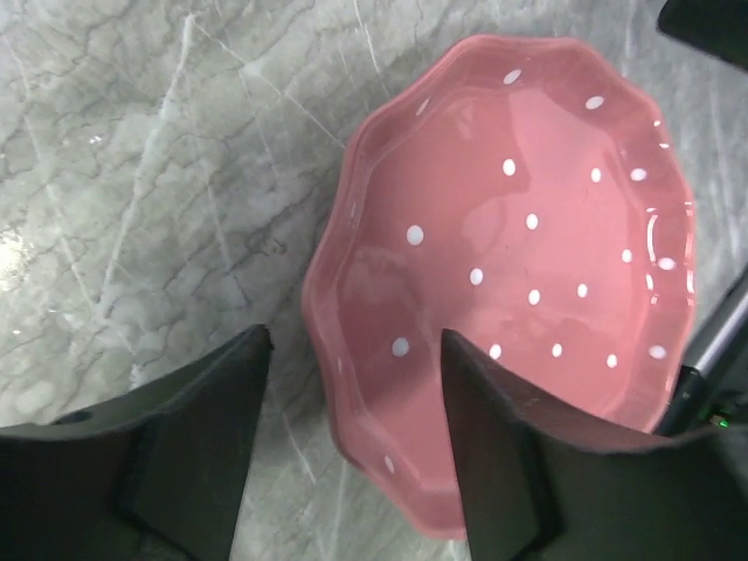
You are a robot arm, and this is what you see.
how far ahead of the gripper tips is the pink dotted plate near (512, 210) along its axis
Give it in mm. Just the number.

59

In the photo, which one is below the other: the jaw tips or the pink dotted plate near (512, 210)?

the jaw tips

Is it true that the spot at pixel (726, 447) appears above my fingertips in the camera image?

no

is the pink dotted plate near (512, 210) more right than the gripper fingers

yes

